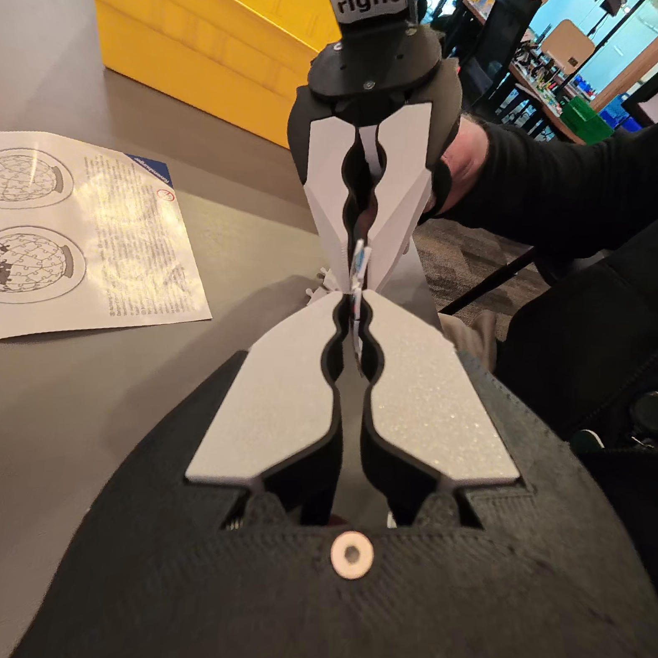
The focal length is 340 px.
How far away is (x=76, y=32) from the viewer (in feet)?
1.04

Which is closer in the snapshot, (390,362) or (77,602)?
(77,602)

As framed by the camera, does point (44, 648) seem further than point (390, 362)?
No

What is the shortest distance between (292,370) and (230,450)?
2.5 centimetres

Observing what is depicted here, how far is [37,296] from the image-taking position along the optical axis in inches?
7.61

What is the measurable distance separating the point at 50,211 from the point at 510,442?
27.1cm

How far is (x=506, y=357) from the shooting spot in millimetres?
363

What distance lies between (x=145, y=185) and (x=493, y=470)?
295 millimetres

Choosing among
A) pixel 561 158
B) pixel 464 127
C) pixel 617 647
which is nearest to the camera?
pixel 617 647

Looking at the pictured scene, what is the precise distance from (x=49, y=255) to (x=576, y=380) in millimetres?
378

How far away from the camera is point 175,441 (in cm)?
7.3

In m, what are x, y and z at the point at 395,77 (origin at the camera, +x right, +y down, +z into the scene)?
(0.035, -0.129, 0.167)

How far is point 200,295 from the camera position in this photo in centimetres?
24.0

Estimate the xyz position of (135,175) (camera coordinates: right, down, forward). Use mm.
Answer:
(-143, -116, 263)

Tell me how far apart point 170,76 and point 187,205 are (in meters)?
0.14

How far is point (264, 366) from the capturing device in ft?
0.30

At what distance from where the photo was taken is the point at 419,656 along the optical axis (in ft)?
0.13

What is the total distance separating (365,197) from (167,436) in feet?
0.54

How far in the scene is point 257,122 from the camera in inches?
13.78

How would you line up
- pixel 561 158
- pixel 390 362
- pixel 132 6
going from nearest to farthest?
pixel 390 362
pixel 132 6
pixel 561 158

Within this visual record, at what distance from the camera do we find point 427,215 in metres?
0.20

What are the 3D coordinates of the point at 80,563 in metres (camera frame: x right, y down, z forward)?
(-0.037, 0.036, 0.056)
